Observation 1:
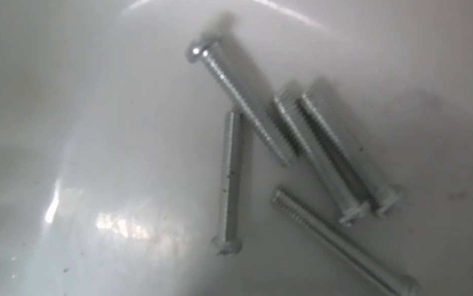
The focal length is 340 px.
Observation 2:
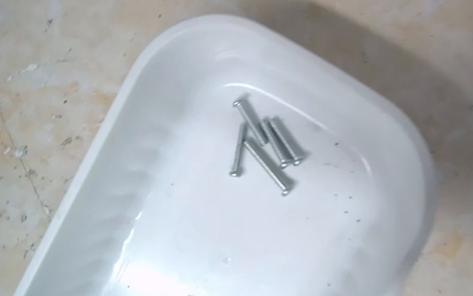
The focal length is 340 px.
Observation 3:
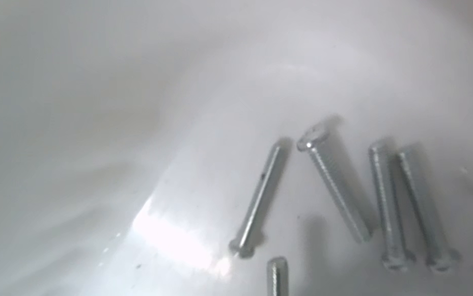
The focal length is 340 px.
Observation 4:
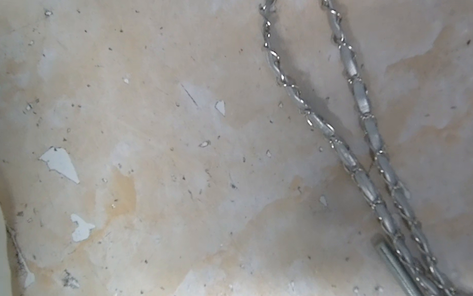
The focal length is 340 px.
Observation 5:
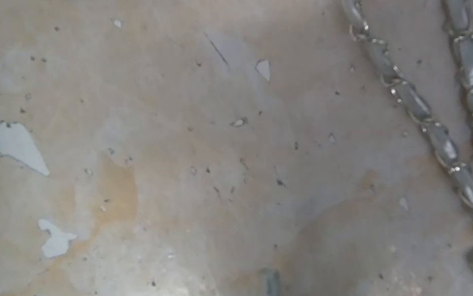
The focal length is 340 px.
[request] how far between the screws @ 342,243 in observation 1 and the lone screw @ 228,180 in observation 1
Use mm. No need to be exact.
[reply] 32mm.
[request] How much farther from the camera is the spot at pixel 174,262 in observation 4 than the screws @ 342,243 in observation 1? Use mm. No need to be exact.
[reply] 63mm.
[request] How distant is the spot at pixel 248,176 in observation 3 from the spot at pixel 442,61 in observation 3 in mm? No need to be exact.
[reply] 59mm.
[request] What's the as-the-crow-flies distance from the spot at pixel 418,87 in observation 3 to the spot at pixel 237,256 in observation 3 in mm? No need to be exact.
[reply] 69mm.
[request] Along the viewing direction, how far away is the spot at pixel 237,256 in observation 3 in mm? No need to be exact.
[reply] 104mm.
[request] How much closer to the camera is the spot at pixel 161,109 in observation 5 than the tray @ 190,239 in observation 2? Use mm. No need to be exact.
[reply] 127mm.
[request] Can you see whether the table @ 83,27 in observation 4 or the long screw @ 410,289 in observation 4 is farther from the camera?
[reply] The table.
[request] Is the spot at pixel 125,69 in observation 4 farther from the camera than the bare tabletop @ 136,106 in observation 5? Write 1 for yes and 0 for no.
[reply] 1
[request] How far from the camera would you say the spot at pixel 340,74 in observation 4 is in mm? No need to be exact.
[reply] 135mm.
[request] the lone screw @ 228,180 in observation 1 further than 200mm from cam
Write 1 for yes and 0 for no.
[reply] 0
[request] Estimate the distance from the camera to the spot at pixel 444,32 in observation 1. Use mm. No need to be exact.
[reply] 74mm.
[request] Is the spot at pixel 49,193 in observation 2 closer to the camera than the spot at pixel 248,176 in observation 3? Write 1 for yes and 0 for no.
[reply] 0
